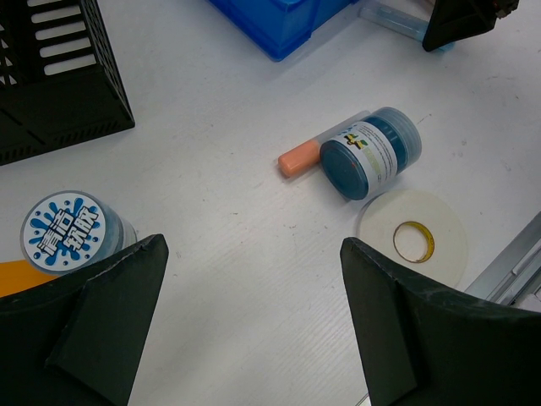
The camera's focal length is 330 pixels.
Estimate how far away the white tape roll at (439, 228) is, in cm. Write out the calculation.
Actual span ≈ 11.0 cm
Edges: (366, 205), (467, 253)
Span in the image = √((467 − 366)² + (253 − 205)²) = 112 px
Depth = focal length × actual span / span in the image = 330 × 11.0 / 112 = 32.4 cm
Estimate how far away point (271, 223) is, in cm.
32.6
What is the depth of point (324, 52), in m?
0.39
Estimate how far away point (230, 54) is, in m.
0.38
